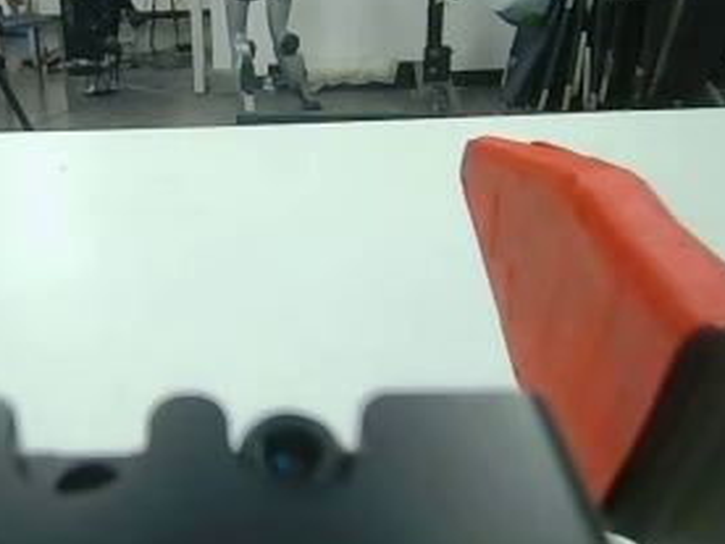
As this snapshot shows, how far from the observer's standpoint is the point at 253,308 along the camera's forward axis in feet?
1.188

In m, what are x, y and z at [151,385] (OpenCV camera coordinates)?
(-0.081, 0.045, 0.302)

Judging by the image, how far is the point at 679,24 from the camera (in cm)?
169.9

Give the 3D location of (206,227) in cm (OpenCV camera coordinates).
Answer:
(-8.9, -2.6, 45.1)

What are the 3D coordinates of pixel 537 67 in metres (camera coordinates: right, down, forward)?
(0.516, -0.623, 2.532)

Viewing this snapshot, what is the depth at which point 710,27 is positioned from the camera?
66.64 inches

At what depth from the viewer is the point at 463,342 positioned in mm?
342

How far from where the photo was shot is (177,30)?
379.6 centimetres

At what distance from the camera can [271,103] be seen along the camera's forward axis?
3.207 m

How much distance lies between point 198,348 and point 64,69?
12.517 ft

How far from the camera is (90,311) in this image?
1.158 ft

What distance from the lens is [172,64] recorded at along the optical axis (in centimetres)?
387.0

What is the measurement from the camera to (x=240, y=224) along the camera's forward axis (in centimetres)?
45.2

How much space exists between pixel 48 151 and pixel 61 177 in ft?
0.234

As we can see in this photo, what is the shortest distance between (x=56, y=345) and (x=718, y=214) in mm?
358
